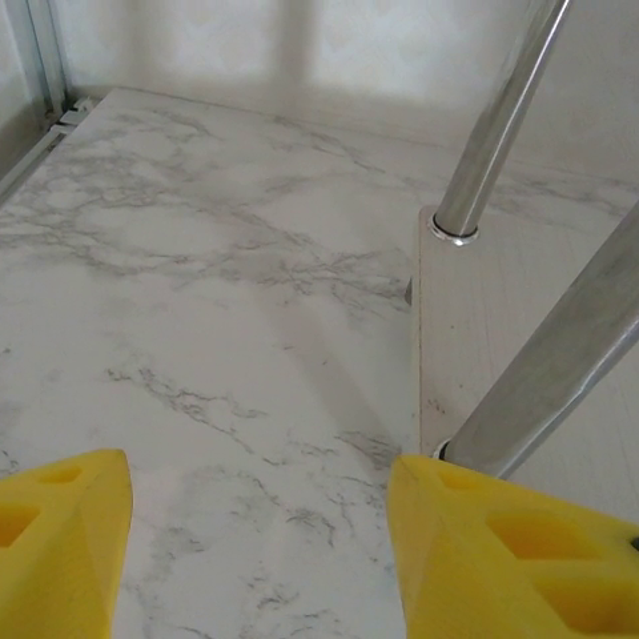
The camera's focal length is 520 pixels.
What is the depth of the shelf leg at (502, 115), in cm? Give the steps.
Real size ≈ 2.0 cm
Edges: (485, 108), (521, 124)
Apparent size = √((521 − 485)² + (124 − 108)²) = 39 px
Distance = focal length × real size ÷ apparent size = 520 × 2.0 ÷ 39 = 26.7 cm
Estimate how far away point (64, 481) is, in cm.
7.9
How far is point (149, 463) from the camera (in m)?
0.28
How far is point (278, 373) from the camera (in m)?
0.32
